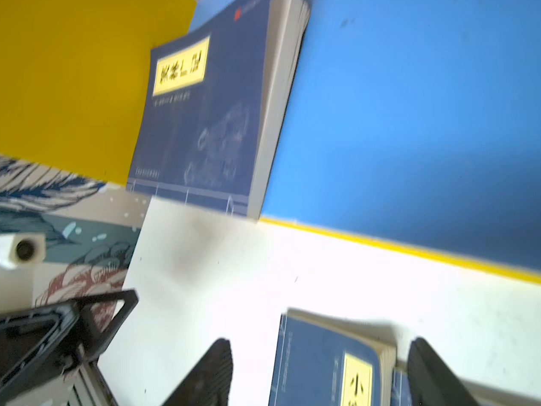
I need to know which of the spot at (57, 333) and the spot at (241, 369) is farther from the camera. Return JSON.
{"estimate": "spot at (241, 369)"}

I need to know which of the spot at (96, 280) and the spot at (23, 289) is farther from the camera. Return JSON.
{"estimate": "spot at (96, 280)"}

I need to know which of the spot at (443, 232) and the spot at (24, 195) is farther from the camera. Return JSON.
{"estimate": "spot at (24, 195)"}

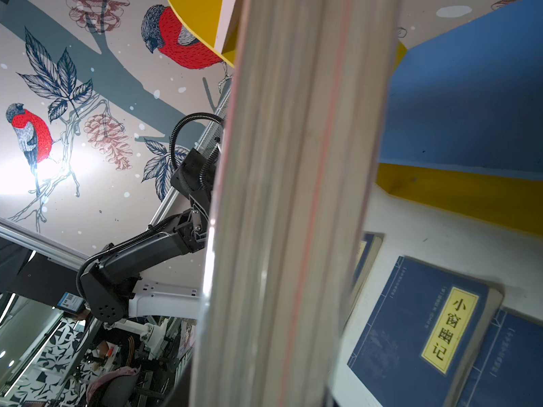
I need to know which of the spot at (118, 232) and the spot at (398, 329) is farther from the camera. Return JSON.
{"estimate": "spot at (118, 232)"}

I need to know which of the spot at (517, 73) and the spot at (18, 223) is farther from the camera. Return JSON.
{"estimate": "spot at (18, 223)"}

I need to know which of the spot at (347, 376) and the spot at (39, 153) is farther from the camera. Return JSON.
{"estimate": "spot at (39, 153)"}

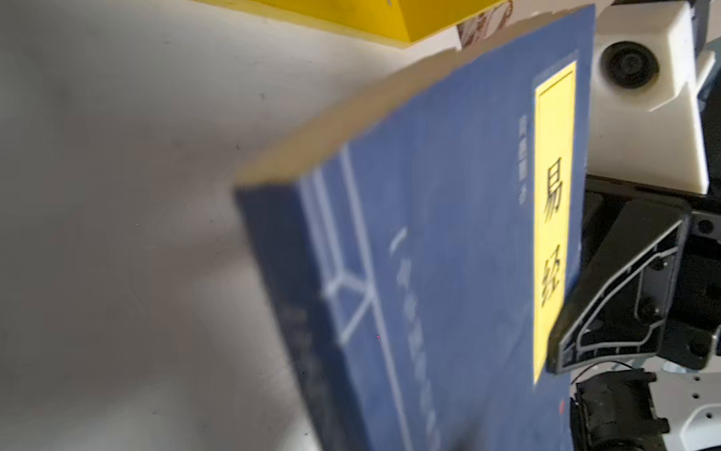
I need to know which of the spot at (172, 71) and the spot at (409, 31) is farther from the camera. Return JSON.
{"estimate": "spot at (409, 31)"}

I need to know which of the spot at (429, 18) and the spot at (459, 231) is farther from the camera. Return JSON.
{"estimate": "spot at (429, 18)"}

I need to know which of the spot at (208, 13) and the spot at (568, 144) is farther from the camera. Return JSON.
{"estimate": "spot at (208, 13)"}

